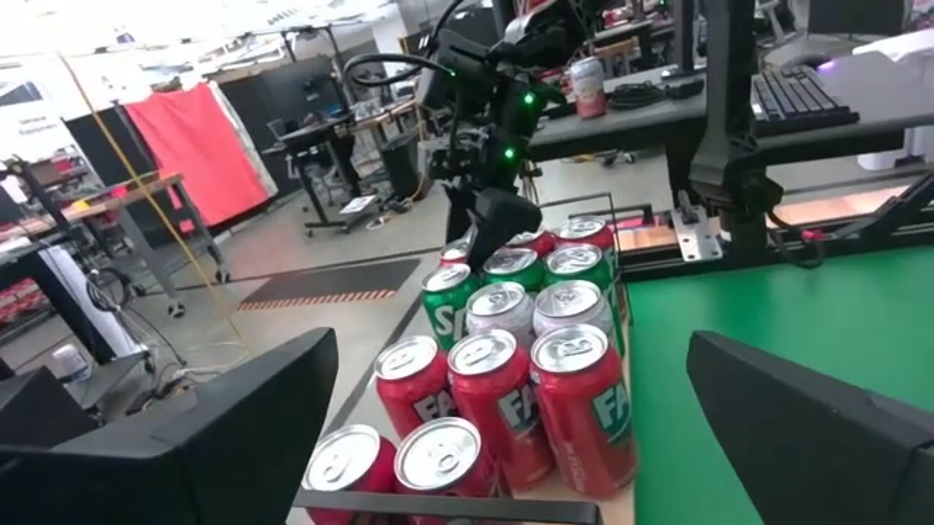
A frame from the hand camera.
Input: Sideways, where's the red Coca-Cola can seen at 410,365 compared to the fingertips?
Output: 5.9cm left
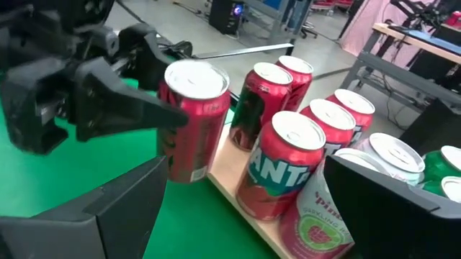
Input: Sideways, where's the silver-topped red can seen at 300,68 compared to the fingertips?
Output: 9.5cm right
